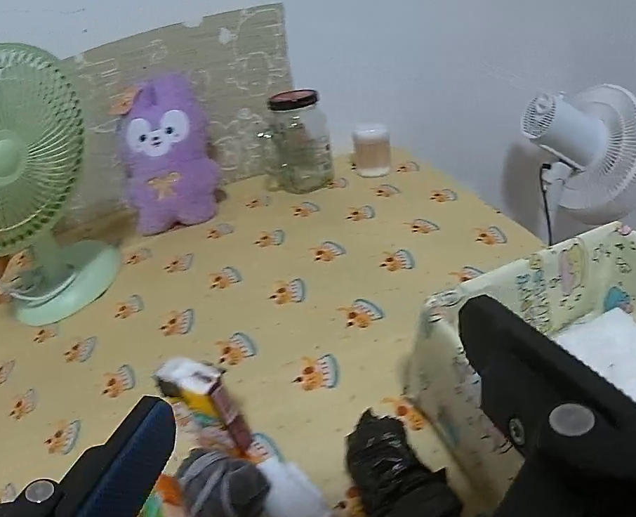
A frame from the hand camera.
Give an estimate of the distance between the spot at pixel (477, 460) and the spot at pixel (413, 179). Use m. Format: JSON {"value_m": 0.470}
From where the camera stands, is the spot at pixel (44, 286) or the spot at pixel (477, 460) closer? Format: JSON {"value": "spot at pixel (477, 460)"}
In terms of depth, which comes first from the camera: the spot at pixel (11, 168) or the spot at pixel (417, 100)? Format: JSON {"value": "spot at pixel (11, 168)"}
